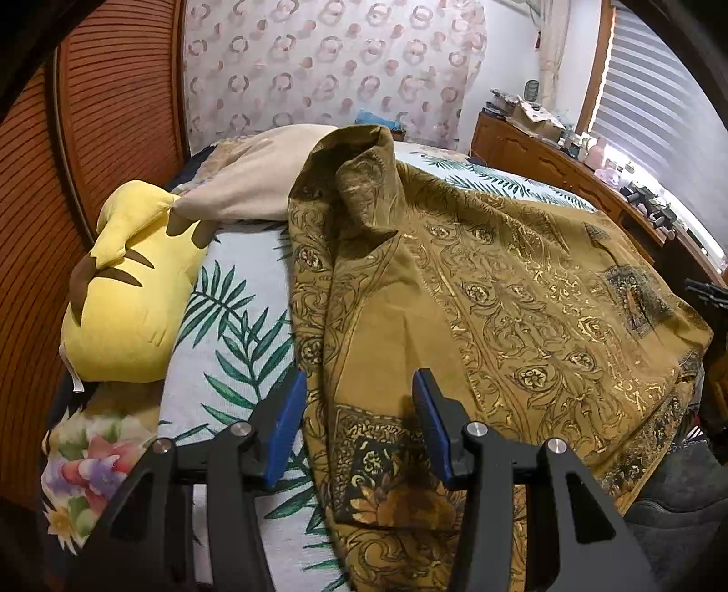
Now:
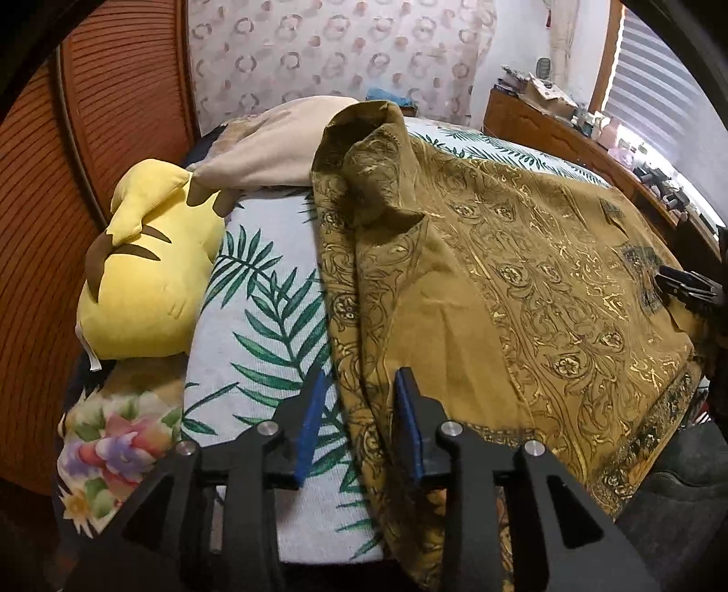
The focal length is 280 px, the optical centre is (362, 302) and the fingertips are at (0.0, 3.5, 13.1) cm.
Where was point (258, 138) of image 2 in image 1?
[238, 169]
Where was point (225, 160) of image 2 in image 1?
[204, 191]
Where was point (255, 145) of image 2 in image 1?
[234, 176]
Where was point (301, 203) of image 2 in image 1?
[277, 238]
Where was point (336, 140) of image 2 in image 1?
[318, 166]
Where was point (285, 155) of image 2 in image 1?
[263, 188]
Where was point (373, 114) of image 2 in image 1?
[361, 139]
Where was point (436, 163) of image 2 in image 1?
[417, 183]
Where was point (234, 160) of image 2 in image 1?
[213, 192]
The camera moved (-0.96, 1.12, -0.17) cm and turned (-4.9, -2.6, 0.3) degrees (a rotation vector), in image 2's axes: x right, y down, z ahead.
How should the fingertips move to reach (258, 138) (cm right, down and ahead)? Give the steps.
In image 1: (238, 169)
Lens distortion: too large to triangulate
Depth ≈ 21.7 cm
Right of the camera ≈ -9.7 cm
Down from the camera ≈ -15.4 cm
Offset = (right, down, depth) - fingertips = (-9.7, -15.4, 21.7) - (0.0, 3.5, 13.1) = (-9.7, -18.9, 8.6) cm
Between the fingers? no
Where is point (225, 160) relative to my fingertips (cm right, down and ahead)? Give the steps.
In image 1: (204, 191)
Lens distortion: too large to triangulate
Depth ≈ 19.6 cm
Right of the camera ≈ -11.7 cm
Down from the camera ≈ -12.2 cm
Offset = (right, down, depth) - fingertips = (-11.7, -12.2, 19.6) - (0.0, 3.5, 13.1) = (-11.7, -15.7, 6.5) cm
Between the fingers? no
